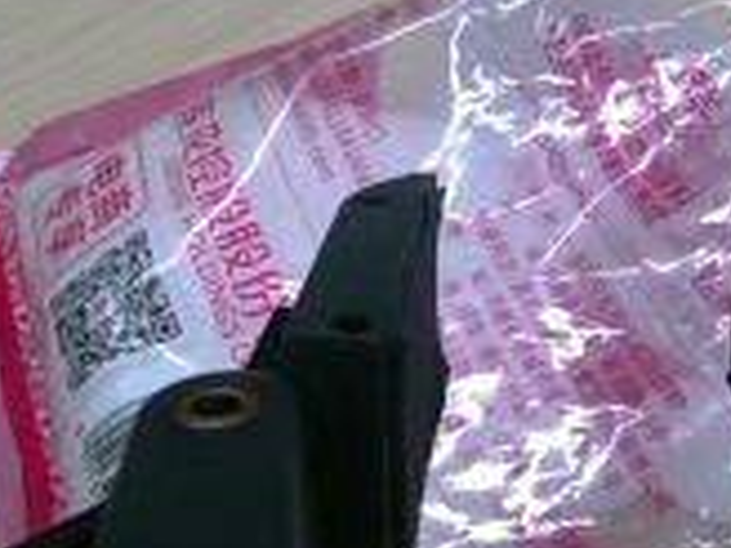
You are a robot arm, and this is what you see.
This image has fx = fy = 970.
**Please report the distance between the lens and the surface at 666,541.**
132 mm.

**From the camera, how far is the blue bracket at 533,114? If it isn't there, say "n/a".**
n/a

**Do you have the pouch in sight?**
Yep.

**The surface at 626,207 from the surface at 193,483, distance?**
112 mm.

